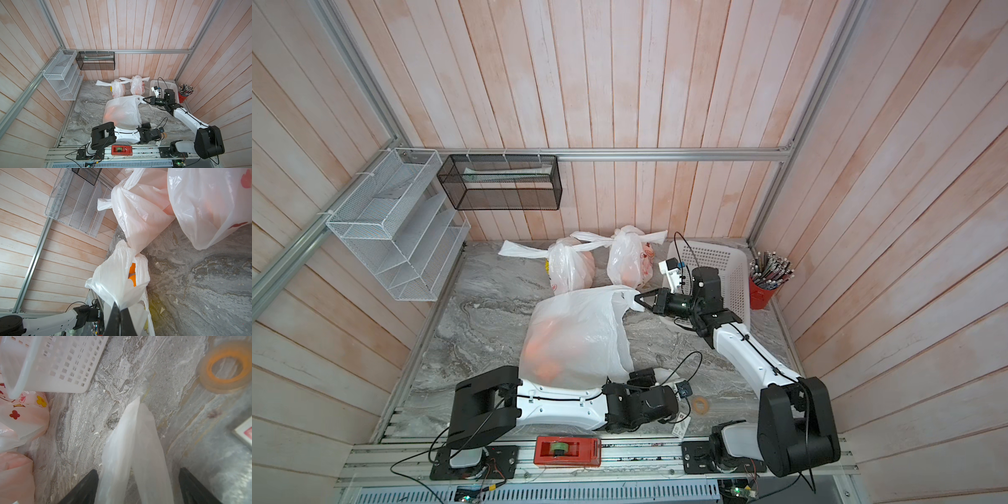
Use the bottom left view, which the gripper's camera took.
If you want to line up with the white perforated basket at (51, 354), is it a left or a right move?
left

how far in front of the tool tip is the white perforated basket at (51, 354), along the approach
approx. 9.9 centimeters

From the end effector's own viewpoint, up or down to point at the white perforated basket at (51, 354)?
up

